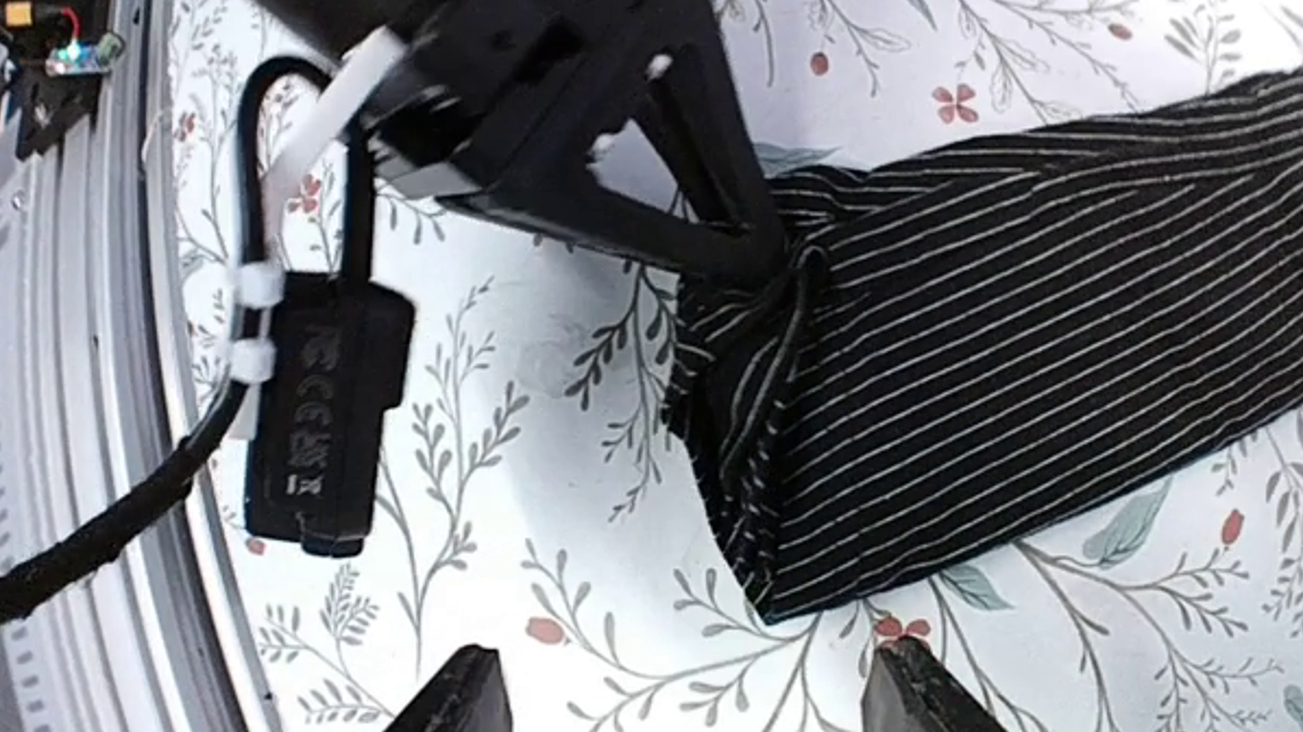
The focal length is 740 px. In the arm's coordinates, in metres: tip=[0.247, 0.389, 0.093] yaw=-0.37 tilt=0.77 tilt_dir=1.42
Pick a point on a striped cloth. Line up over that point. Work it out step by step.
Striped cloth: at (1009, 325)
Where the gripper would land: (755, 610)
Error right in the picture: about 0.068 m
Error up in the picture: about 0.066 m
Picture right, in the arm's axes = (cos(yaw), sin(yaw)) = (cos(-0.37), sin(-0.37)) = (0.932, -0.362)
Picture up, in the arm's axes = (-sin(yaw), cos(yaw)) = (0.362, 0.932)
Move = error right * picture right + error up * picture up = 0.068 * (0.932, -0.362) + 0.066 * (0.362, 0.932) = (0.087, 0.037) m
Goal = tip + move = (0.247, 0.389) + (0.087, 0.037) = (0.334, 0.426) m
Distance to move = sqrt(0.087^2 + 0.037^2) = 0.095 m
Already lined up (within 0.02 m)? 0.095 >= 0.02, so no
